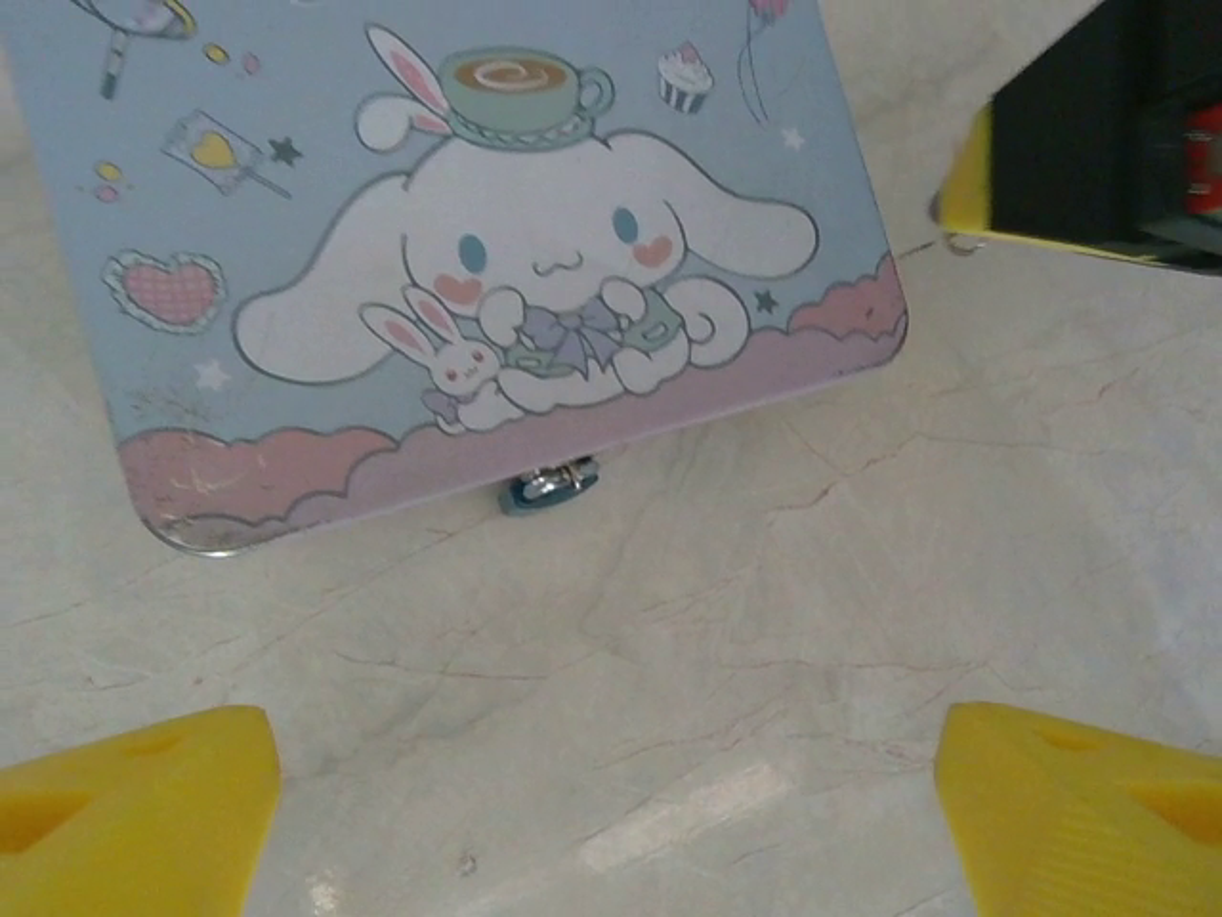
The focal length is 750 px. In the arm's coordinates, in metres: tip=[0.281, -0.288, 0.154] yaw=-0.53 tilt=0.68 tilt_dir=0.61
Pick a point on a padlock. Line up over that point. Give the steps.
Padlock: at (552, 486)
Where the gripper would land: (457, 649)
Offset right in the picture ~ 0.023 m
Offset up in the picture ~ 0.046 m
Picture right, in the arm's axes = (cos(yaw), sin(yaw)) = (cos(-0.53), sin(-0.53)) = (0.863, -0.506)
Picture up, in the arm's axes = (-sin(yaw), cos(yaw)) = (0.506, 0.863)
Move = offset right * picture right + offset up * picture up = 0.023 * (0.863, -0.506) + 0.046 * (0.506, 0.863) = (0.043, 0.028) m
New position = tip + move = (0.281, -0.288) + (0.043, 0.028) = (0.324, -0.260) m
Length of the move = sqrt(0.043**2 + 0.028**2) = 0.051 m
Lined up already (within 0.02 m)? 0.051 >= 0.02, so no
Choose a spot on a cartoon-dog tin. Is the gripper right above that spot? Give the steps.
Cartoon-dog tin: at (478, 230)
Where the gripper would land: (457, 649)
Offset right in the picture ~ -0.008 m, after correcting for the viewing angle (in raw pixels, the point is right of the landing spot)
Offset up in the picture ~ 0.091 m
Picture right, in the arm's axes = (cos(yaw), sin(yaw)) = (cos(-0.53), sin(-0.53)) = (0.863, -0.506)
Picture up, in the arm's axes = (-sin(yaw), cos(yaw)) = (0.506, 0.863)
Move = offset right * picture right + offset up * picture up = -0.008 * (0.863, -0.506) + 0.091 * (0.506, 0.863) = (0.039, 0.083) m
New position = tip + move = (0.281, -0.288) + (0.039, 0.083) = (0.320, -0.205) m
Length of the move = sqrt(0.039**2 + 0.083**2) = 0.092 m
Lined up (within 0.02 m)? 0.092 >= 0.02, so no
